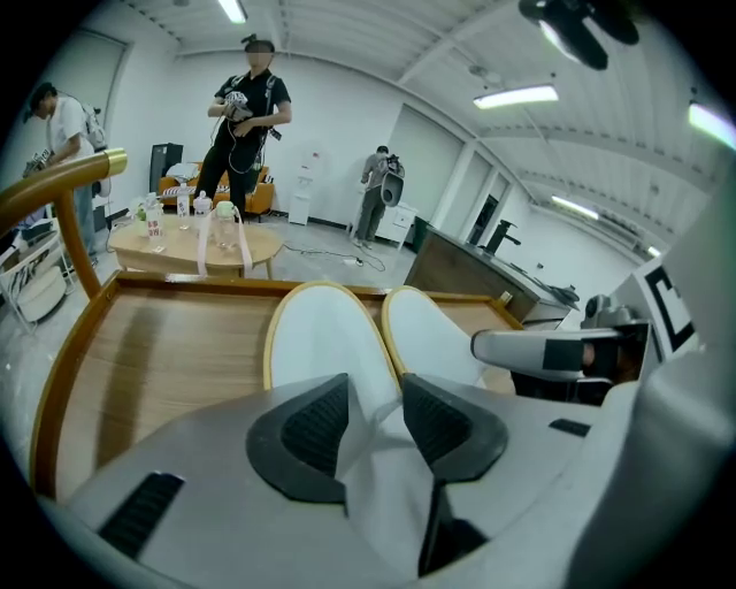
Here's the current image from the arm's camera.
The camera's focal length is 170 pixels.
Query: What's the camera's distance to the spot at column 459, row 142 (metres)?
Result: 2.59m
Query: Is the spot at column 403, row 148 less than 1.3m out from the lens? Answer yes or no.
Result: no
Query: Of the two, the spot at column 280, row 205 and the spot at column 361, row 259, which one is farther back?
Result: the spot at column 280, row 205
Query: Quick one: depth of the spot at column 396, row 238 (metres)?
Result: 2.98m
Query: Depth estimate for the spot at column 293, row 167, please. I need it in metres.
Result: 2.21m
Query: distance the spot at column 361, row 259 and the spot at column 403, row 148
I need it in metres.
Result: 2.23m
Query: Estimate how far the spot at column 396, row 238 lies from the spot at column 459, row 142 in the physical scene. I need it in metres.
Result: 2.45m
